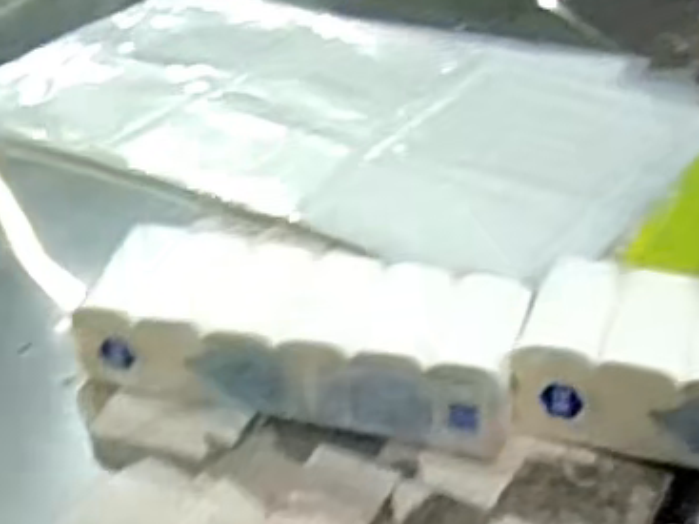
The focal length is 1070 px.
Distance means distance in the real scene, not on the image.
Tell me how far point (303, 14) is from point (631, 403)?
1117 mm

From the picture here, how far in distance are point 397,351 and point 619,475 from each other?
202 mm

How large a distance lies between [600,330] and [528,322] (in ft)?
0.189

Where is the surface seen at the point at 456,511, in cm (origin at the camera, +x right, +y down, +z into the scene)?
(8.1, 19.1, 81.1)

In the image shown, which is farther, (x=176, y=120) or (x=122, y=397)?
(x=176, y=120)

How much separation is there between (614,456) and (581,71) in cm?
69.9

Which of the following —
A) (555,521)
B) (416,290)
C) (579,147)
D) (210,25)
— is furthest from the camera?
(210,25)

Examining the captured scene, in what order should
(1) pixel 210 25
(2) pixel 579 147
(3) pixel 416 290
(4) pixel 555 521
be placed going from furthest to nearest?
(1) pixel 210 25, (2) pixel 579 147, (3) pixel 416 290, (4) pixel 555 521

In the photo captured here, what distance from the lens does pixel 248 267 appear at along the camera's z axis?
0.931 m

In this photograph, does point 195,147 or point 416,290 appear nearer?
point 416,290

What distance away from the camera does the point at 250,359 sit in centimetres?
87.7

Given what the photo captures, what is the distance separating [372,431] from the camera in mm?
865

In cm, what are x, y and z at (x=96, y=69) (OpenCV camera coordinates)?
(-36.0, -27.1, 152.7)

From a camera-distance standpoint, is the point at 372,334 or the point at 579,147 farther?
the point at 579,147

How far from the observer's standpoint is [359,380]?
841mm

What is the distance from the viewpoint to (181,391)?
924mm

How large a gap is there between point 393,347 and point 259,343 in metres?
0.108

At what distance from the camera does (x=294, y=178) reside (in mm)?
1229

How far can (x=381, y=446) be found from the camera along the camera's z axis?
0.878 meters

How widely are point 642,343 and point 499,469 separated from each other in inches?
5.91

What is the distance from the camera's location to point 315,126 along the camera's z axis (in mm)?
1315

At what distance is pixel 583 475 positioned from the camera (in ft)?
2.769

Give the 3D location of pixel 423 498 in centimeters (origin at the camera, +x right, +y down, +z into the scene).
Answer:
(5.7, 18.3, 82.1)
